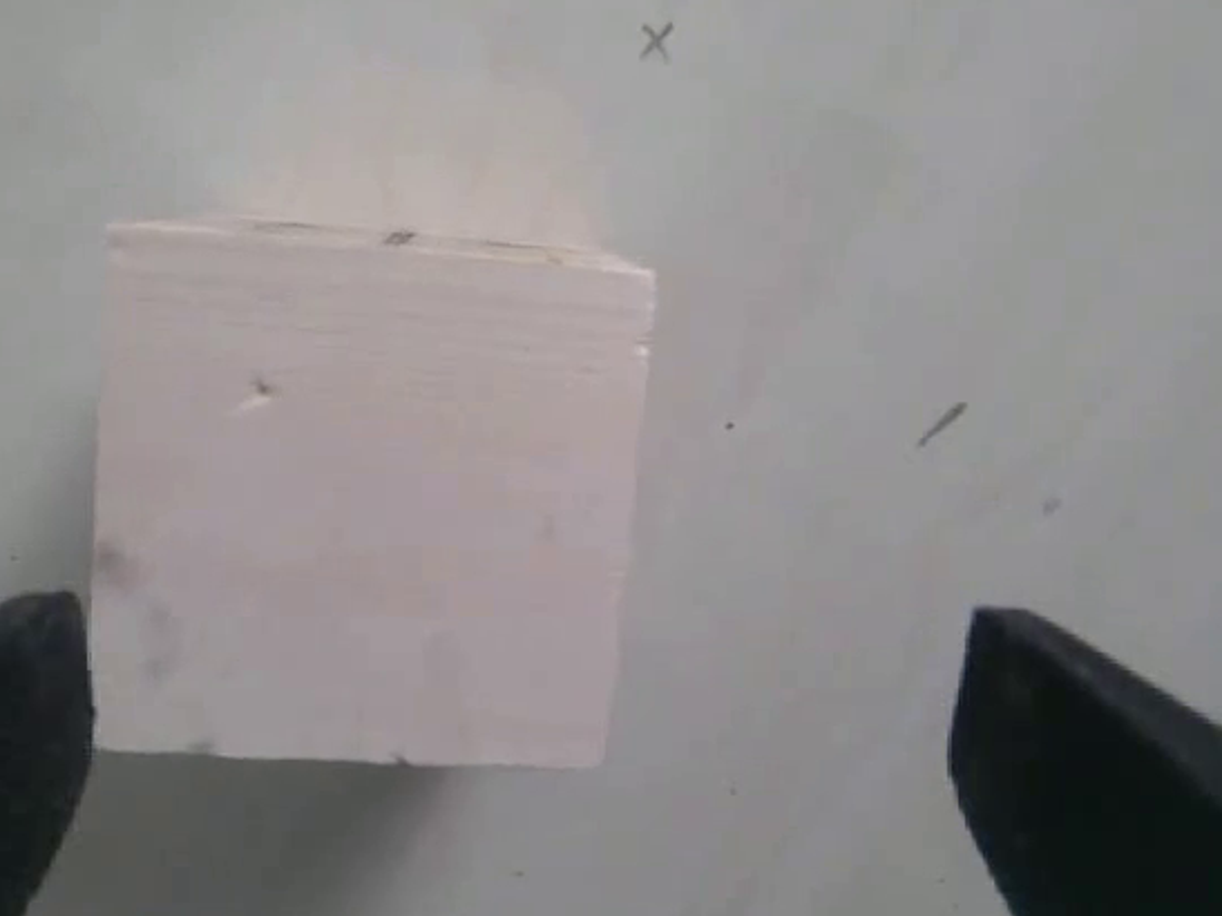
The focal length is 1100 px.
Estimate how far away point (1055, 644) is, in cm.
10.6
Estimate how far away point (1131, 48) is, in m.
0.23
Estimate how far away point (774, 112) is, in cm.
23.5
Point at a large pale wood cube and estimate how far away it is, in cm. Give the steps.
Pixel: (367, 436)
Opposite edges: (99, 479), (630, 517)
Size in the image = sqrt((630 - 99)^2 + (517 - 479)^2) = 532 px
Physical size ≈ 7.8 cm
Distance = focal length * physical size / size in the image = 1100 * 7.8 / 532 = 16.1 cm
